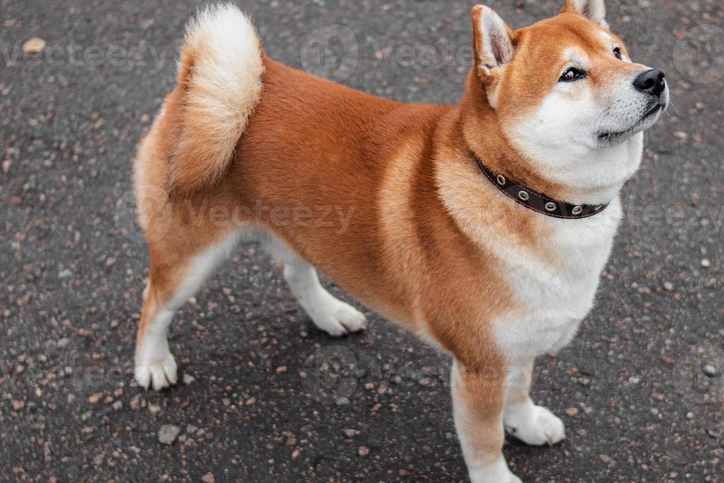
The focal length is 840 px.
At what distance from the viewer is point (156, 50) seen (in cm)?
542

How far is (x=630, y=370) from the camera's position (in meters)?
3.73

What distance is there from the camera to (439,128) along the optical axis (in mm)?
2934

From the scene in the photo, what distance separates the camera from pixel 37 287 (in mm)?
4256

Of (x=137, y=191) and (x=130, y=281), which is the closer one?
(x=137, y=191)

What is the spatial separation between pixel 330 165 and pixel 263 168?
259 mm

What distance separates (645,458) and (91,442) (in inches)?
92.5

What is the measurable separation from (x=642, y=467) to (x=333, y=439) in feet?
4.21

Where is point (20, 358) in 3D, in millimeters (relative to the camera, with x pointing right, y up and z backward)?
(-1607, -551, -3972)

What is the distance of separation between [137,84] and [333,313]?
222cm

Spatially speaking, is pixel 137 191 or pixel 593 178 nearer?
pixel 593 178

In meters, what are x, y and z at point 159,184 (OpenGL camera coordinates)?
(-0.78, 0.22, -3.22)

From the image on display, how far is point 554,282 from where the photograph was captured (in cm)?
275

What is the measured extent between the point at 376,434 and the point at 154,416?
100 centimetres

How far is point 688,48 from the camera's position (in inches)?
198

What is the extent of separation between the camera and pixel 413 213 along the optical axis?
2.90 m

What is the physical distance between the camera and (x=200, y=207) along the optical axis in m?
3.18

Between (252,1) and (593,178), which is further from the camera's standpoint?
(252,1)

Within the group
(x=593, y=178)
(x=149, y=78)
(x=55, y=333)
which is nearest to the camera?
(x=593, y=178)

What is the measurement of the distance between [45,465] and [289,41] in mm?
2981

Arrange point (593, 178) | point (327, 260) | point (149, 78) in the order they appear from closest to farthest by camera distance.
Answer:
point (593, 178)
point (327, 260)
point (149, 78)

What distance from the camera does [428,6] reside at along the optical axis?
5479 mm

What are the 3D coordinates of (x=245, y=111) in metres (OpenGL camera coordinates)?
(-0.43, 0.48, -3.07)
